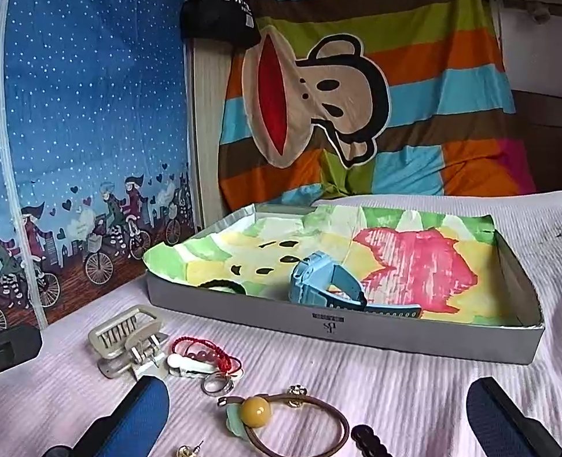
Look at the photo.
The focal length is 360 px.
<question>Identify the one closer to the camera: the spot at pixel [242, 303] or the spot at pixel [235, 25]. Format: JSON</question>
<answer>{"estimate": "spot at pixel [242, 303]"}</answer>
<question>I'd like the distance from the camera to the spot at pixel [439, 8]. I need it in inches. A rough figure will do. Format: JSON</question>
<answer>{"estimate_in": 52}</answer>
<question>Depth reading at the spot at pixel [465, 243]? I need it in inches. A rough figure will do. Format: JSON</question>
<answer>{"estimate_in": 15}</answer>
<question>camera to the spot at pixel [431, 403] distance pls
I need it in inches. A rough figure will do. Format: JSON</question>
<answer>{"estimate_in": 7}</answer>
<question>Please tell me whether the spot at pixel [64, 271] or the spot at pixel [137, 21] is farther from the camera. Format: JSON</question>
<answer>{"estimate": "spot at pixel [137, 21]"}</answer>
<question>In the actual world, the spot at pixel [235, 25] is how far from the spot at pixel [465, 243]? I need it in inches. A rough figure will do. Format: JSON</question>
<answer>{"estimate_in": 50}</answer>
